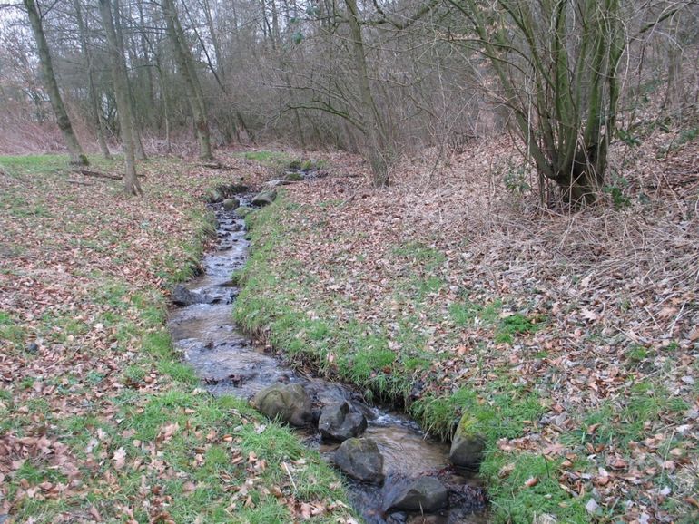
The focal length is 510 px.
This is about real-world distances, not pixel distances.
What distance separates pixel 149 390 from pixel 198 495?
1969 millimetres

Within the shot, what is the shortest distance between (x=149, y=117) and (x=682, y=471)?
31661 millimetres

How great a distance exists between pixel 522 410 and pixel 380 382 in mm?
1956

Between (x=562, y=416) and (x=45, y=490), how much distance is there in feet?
15.4

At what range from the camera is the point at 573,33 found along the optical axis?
24.0 ft

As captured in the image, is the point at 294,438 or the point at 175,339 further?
the point at 175,339

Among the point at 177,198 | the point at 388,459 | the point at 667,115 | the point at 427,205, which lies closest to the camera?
the point at 388,459

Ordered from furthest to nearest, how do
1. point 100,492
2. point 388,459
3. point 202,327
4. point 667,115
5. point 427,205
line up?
1. point 427,205
2. point 202,327
3. point 667,115
4. point 388,459
5. point 100,492

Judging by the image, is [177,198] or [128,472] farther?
[177,198]

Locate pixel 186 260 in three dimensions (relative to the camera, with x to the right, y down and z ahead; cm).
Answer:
(-372, -3, 1162)

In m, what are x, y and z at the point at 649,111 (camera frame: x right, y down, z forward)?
(5.30, -2.67, 8.99)

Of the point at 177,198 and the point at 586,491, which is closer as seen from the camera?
the point at 586,491

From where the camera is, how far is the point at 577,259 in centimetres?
706

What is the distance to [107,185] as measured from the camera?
16.2 m

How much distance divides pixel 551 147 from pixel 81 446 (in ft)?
24.9

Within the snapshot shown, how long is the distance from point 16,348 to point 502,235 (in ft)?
23.3

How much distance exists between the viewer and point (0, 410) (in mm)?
4918

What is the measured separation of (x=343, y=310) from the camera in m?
8.38

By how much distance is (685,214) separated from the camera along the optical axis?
6.57 metres

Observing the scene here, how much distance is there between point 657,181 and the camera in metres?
7.56

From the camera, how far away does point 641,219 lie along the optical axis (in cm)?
694

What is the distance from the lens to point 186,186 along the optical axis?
18.5 metres

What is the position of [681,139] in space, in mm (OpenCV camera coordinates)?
(5106, -1893, 7836)
